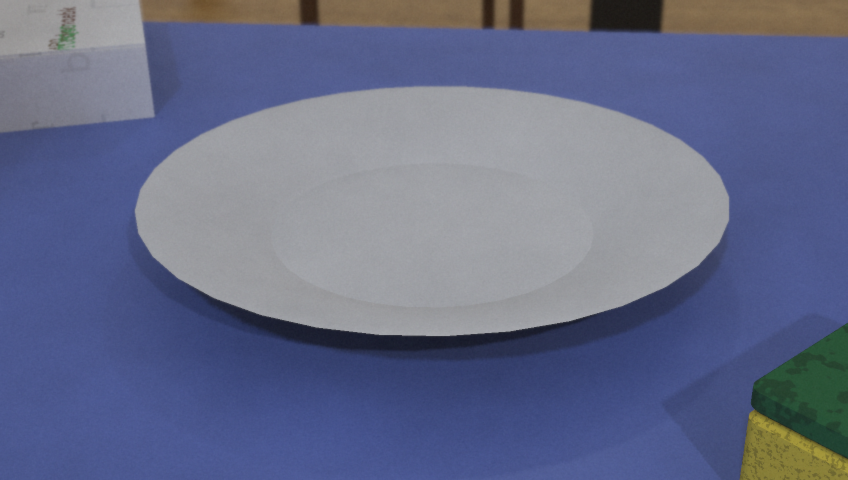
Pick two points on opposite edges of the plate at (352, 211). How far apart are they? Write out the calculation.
Actual size ~ 15.8 cm
Edge pixels: (135, 211), (728, 211)
Size in the image = 728 - 135 = 593 px
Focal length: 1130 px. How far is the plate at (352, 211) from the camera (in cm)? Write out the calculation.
Depth = focal length * actual size / size in the image = 1130 * 15.8 / 593 = 30.1 cm
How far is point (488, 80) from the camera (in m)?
0.447
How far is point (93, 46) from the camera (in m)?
0.401
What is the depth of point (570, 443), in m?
0.239
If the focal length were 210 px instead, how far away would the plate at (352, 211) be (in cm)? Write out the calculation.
Depth = focal length * actual size / size in the image = 210 * 15.8 / 593 = 5.6 cm
